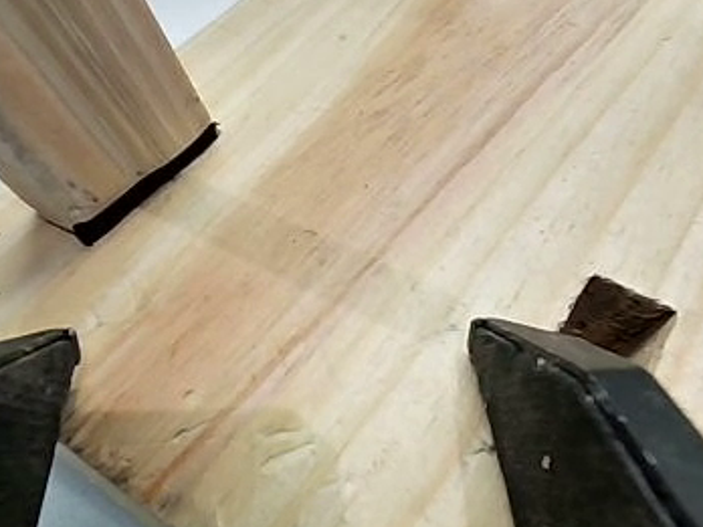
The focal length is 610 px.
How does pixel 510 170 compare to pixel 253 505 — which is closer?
pixel 253 505

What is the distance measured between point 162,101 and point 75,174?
26 mm

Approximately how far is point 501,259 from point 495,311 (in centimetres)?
1.2

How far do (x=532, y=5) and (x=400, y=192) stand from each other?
74mm

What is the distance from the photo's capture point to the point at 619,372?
0.244 feet

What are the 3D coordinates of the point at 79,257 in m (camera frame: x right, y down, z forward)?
(-0.055, -0.001, 0.119)

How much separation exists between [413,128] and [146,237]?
63mm

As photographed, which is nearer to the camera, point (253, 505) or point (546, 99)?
point (253, 505)

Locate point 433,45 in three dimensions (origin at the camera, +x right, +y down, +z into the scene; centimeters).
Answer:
(1.9, -5.3, 16.1)

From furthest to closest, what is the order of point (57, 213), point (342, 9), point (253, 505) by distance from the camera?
point (342, 9) > point (57, 213) > point (253, 505)

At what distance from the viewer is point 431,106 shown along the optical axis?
14.6 centimetres

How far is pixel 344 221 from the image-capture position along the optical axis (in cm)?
12.4

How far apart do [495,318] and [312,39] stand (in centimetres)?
9.4

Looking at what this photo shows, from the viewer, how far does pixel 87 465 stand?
91 mm

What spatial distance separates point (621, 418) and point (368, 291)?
2.09 inches

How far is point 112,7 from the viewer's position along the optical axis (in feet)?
0.383

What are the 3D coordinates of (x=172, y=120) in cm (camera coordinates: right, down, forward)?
(-3.9, -3.2, 13.3)

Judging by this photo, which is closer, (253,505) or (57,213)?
(253,505)

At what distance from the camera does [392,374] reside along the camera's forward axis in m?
0.102

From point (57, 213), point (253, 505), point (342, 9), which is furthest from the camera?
point (342, 9)

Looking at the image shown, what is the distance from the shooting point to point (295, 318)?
10.8 cm

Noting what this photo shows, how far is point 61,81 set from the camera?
0.366 feet

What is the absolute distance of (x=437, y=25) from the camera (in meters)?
0.166
